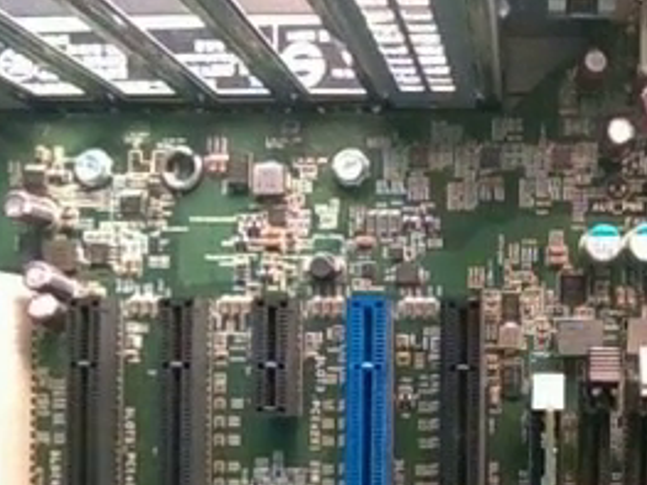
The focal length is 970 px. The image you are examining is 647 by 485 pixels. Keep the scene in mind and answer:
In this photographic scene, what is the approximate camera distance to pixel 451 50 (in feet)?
0.59

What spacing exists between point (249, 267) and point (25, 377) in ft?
0.18

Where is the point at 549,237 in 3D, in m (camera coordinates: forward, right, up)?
(0.212, 0.050, 0.001)

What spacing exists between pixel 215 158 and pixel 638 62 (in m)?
0.10

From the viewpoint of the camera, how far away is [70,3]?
17.3cm

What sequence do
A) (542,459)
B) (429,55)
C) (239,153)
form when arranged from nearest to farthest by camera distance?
(429,55), (542,459), (239,153)

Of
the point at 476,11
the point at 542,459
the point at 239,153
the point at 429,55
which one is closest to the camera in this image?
the point at 476,11

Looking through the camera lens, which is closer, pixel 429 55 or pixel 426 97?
pixel 429 55

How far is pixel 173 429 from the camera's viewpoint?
21.4 cm

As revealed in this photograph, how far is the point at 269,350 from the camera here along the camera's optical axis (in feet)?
0.70

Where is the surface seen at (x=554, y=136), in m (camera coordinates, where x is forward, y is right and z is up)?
(0.215, 0.052, 0.024)

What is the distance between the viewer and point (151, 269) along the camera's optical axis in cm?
23.0

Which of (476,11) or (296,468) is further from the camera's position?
(296,468)

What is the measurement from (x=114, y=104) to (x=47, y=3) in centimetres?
6.0

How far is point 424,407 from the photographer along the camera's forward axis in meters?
0.21

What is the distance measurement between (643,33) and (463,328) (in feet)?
0.24

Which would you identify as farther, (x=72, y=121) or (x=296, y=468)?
(x=72, y=121)

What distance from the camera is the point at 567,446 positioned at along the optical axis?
0.20 meters

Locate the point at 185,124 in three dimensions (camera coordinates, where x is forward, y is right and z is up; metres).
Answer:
(0.233, -0.030, 0.026)

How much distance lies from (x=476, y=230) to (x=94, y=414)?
9.2cm

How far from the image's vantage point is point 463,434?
0.20 meters

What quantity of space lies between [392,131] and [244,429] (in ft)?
0.24

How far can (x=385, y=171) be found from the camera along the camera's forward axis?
0.729ft
